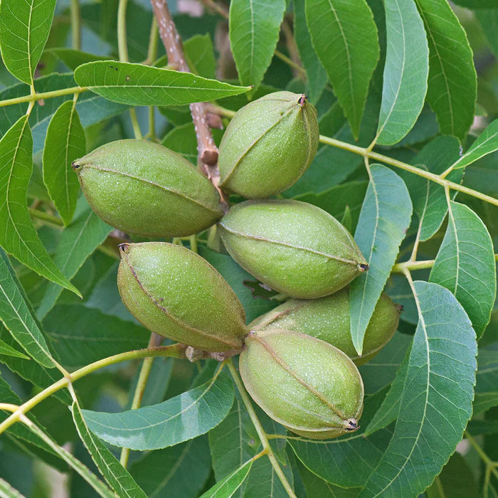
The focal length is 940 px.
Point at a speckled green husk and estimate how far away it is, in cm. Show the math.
Position in the image: (333, 322)
Edge pixels: (253, 321), (395, 328)
Size in pixels = sqrt((395 - 253)^2 + (328 - 321)^2) = 142 px
Actual size: about 4.7 cm
Distance from the camera = focal length * actual size / size in pixels = 940 * 4.7 / 142 = 31.1 cm
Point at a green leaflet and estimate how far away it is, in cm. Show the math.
Position in the image: (430, 396)
Edge pixels: (400, 494), (454, 296)
Size in pixels = sqrt((454 - 400)^2 + (494 - 296)^2) = 205 px
Actual size: about 6.4 cm
Distance from the camera = focal length * actual size / size in pixels = 940 * 6.4 / 205 = 29.3 cm
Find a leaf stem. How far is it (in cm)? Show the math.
Position in the image: (141, 388)
Edge pixels: (121, 463), (155, 334)
Size in pixels = sqrt((155 - 121)^2 + (463 - 334)^2) = 133 px
Actual size: about 4.9 cm
Distance from the camera = focal length * actual size / size in pixels = 940 * 4.9 / 133 = 34.6 cm
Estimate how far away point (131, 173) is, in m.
0.301
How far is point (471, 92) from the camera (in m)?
0.352
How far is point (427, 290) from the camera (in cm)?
31.0
